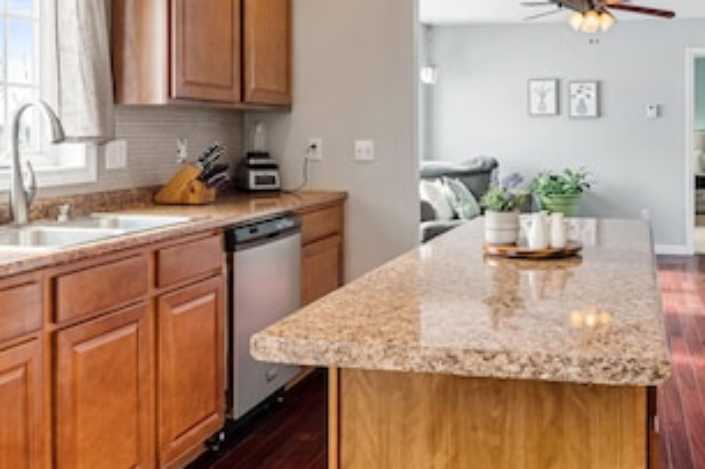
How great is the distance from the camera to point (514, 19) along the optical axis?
23.5 feet

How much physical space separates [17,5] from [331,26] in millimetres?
1560

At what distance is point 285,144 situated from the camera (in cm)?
426

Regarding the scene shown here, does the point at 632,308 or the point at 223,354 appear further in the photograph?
the point at 223,354

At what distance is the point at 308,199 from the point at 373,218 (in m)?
0.46

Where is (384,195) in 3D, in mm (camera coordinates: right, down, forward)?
(187, -217, 4070)

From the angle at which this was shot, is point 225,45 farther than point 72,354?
Yes

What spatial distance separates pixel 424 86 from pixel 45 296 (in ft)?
19.6

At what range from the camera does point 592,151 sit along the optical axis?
720 centimetres

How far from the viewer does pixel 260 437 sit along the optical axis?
10.9ft

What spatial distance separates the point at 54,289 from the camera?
2.28 m

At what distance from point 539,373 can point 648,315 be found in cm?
36

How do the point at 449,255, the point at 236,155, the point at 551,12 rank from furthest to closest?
the point at 551,12
the point at 236,155
the point at 449,255

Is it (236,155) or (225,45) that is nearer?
(225,45)

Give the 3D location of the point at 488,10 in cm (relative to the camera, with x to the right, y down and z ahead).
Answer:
(127, -209, 673)

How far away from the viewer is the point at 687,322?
15.1 ft

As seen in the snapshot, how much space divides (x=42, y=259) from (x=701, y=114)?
8517mm

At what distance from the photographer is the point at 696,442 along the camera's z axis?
293cm

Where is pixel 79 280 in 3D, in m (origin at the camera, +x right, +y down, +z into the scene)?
(-0.76, 0.12, 2.36)

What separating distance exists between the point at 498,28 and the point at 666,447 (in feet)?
17.8

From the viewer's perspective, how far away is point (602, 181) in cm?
720

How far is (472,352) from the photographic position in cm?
120

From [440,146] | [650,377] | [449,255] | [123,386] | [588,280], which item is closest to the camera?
[650,377]
